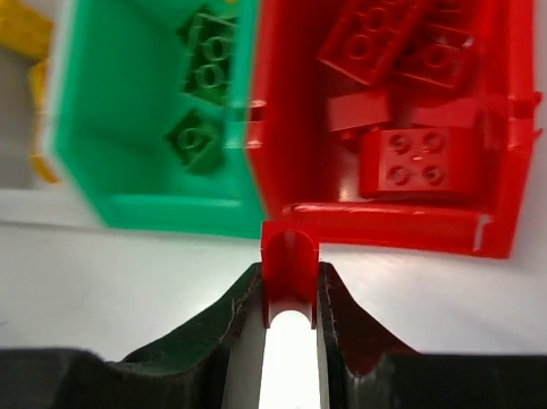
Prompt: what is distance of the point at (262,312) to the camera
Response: I'd say 10.0 cm.

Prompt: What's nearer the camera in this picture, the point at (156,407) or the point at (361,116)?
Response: The point at (156,407), it seems.

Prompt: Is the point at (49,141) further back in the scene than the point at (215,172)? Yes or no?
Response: No.

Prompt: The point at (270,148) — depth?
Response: The camera is 21.1 cm from the point at (270,148).

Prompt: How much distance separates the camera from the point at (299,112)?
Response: Its depth is about 23.6 cm.

